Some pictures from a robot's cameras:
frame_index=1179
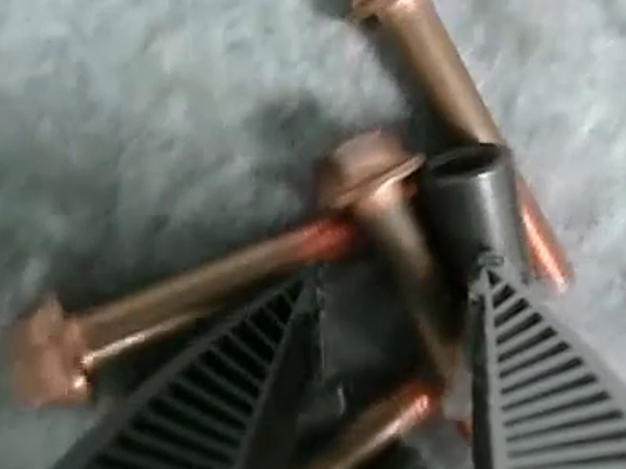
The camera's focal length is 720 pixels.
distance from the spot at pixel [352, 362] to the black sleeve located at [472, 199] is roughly 4cm
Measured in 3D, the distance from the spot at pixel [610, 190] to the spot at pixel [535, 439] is 8cm.
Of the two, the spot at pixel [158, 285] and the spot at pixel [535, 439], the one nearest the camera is the spot at pixel [535, 439].
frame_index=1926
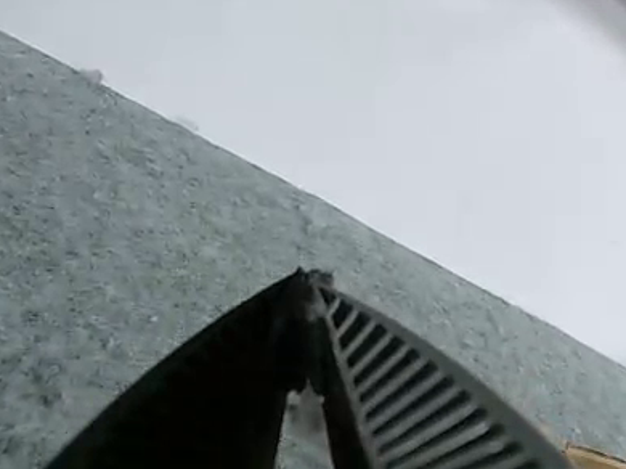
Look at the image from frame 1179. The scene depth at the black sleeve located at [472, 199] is 12cm.
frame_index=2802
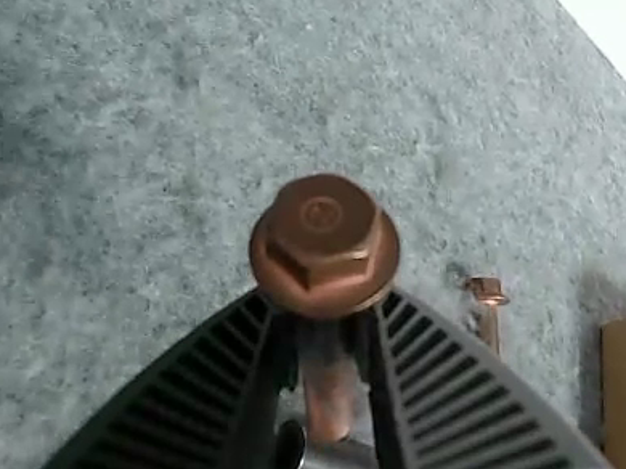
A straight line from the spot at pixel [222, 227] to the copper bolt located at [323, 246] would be 12cm long.
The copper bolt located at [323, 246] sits 10cm from the camera.
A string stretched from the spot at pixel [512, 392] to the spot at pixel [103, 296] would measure 12cm.
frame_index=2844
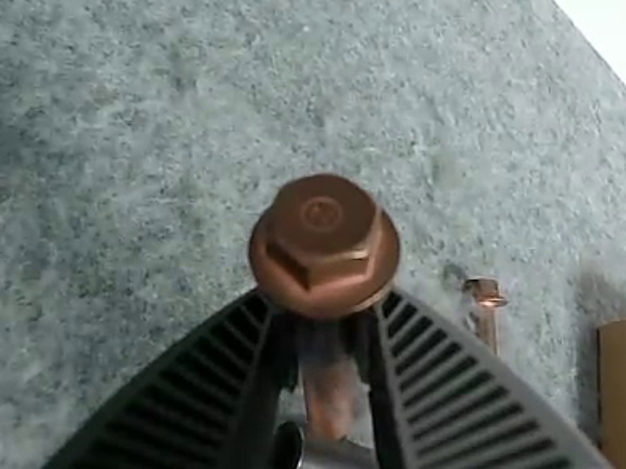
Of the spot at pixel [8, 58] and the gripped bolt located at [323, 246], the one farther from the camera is the spot at pixel [8, 58].
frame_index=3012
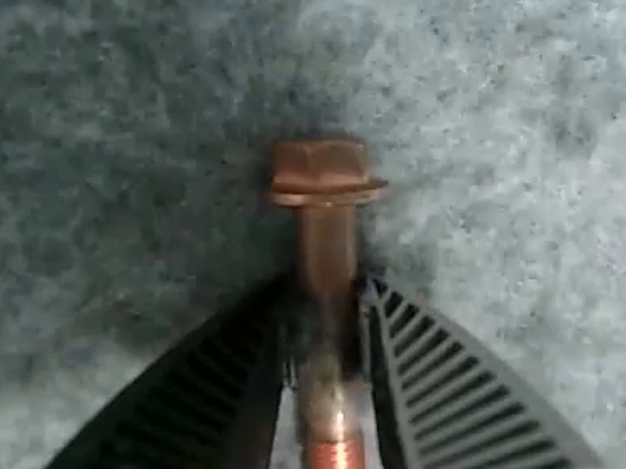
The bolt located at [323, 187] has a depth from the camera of 11cm.
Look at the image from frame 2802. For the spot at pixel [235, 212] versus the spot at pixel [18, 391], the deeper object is the spot at pixel [235, 212].
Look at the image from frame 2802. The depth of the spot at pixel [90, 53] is 20cm.
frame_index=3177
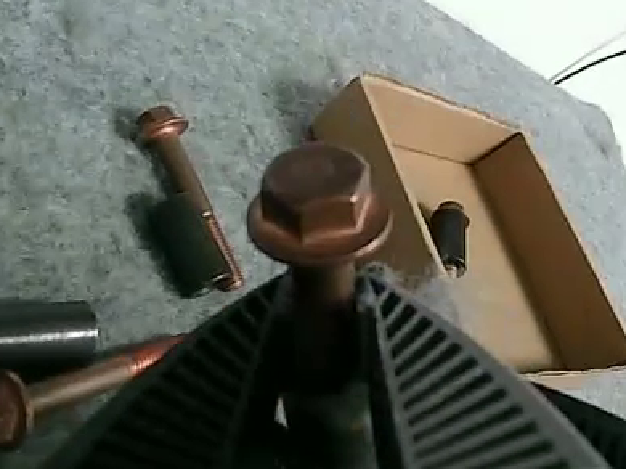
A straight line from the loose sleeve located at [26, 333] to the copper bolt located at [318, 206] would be 11cm long.
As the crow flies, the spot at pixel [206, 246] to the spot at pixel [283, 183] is 13cm.
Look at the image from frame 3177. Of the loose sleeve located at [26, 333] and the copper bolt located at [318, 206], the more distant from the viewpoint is the loose sleeve.
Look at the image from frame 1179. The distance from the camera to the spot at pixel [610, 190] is 15cm.
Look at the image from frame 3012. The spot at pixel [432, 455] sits 9cm from the camera.
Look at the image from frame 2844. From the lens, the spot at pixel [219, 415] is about 10cm away.
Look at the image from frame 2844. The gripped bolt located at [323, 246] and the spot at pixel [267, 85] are 15cm apart.
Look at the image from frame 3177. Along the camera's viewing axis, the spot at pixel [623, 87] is 75cm out.
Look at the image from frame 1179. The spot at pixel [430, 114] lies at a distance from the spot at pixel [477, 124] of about 1cm.
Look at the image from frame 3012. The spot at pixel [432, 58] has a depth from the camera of 12cm.
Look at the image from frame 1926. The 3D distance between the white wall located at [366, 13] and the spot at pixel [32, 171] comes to 21cm.
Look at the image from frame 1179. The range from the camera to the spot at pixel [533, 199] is 14cm.
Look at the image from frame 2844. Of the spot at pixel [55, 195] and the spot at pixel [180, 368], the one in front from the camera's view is the spot at pixel [180, 368].
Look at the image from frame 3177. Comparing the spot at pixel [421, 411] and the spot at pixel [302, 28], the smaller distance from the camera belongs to the spot at pixel [421, 411].
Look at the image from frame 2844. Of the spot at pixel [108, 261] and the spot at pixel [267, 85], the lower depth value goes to the spot at pixel [108, 261].
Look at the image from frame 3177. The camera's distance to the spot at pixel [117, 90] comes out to 25cm.
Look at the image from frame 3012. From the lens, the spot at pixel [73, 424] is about 11cm away.
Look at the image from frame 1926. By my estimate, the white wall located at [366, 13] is 42cm from the camera.
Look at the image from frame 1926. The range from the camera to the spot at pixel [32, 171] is 34cm.
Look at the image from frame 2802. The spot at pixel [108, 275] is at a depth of 19cm.
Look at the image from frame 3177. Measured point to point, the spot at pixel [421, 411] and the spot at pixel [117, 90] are 19cm apart.
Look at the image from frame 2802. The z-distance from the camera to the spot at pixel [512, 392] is 10cm.
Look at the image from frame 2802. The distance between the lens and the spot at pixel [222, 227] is 22cm.
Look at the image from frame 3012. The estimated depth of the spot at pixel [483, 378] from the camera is 10cm.
